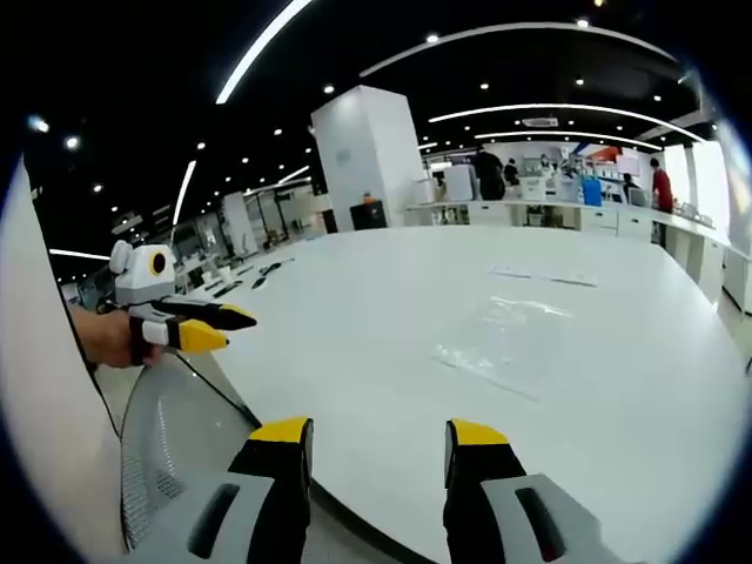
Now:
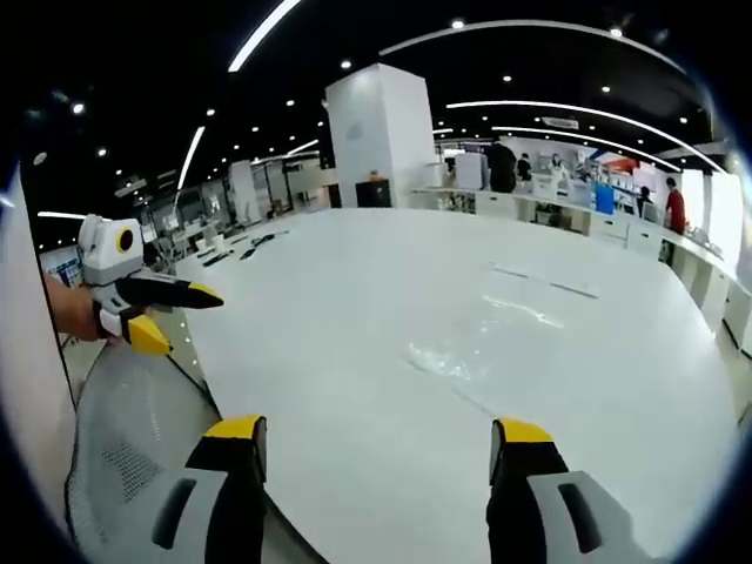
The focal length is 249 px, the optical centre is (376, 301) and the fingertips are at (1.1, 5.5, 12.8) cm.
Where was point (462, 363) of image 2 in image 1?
[485, 357]
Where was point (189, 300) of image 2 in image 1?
[223, 321]
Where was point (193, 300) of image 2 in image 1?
[226, 320]
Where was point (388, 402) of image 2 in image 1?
[428, 397]
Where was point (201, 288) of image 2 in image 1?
[233, 308]
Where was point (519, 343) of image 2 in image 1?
[532, 334]
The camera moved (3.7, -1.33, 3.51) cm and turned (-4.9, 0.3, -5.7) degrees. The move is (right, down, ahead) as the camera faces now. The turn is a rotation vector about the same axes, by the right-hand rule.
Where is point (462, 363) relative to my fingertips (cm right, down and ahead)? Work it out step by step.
Match in image 1: (485, 357)
Lens distortion: too large to triangulate
Estimated depth ~ 29.3 cm
Right of the camera ~ 10.7 cm
Down from the camera ~ 7.8 cm
Offset = (right, down, depth) - fingertips = (10.7, 7.8, 29.3) - (1.1, 5.5, 12.8) = (9.6, 2.3, 16.5) cm
Is that point where the fingertips would close? no
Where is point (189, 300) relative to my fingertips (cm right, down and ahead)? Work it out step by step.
Match in image 1: (223, 321)
Lens distortion: too large to triangulate
Estimated depth ~ 22.8 cm
Right of the camera ~ -21.6 cm
Down from the camera ~ -0.2 cm
Offset = (right, down, depth) - fingertips = (-21.6, -0.2, 22.8) - (1.1, 5.5, 12.8) = (-22.7, -5.7, 10.0) cm
Is that point where the fingertips would close? no
